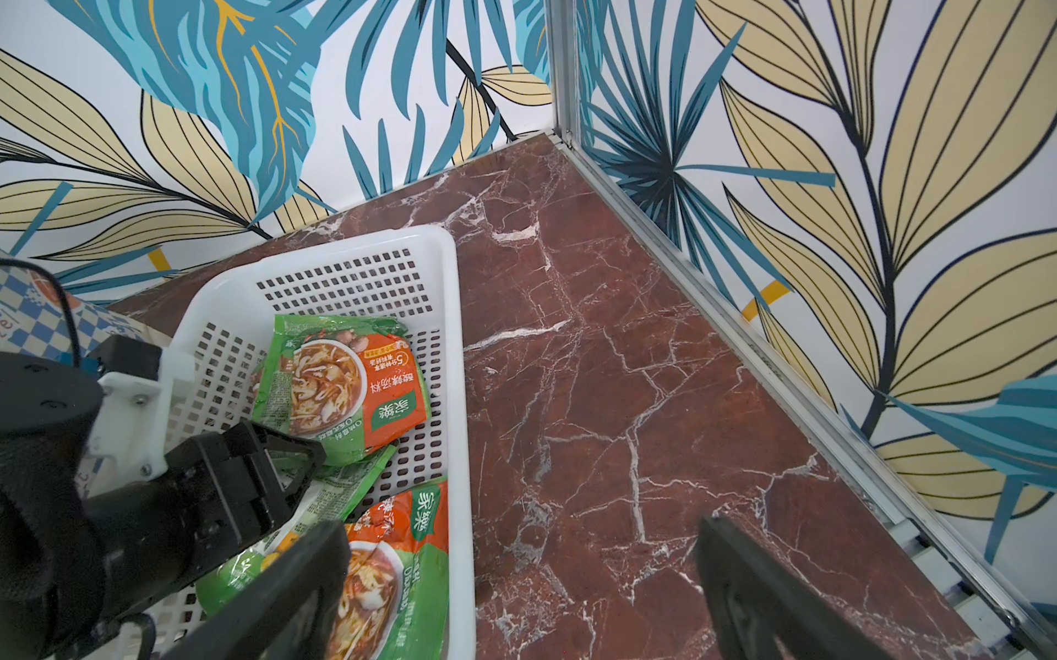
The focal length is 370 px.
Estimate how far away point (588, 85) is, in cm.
56.7
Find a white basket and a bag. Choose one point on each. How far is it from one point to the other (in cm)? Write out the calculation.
White basket: pixel (387, 273), depth ~ 39.3 cm
Bag: pixel (343, 386), depth ~ 37.7 cm
Gap across the image ~ 11.6 cm
Depth gap = 39.3 - 37.7 = 1.6 cm
Straight-line distance = sqrt(gap across the image**2 + depth gap**2) = sqrt(11.6**2 + 1.6**2) = 11.7 cm
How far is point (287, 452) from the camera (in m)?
0.28
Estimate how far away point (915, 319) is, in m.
0.27
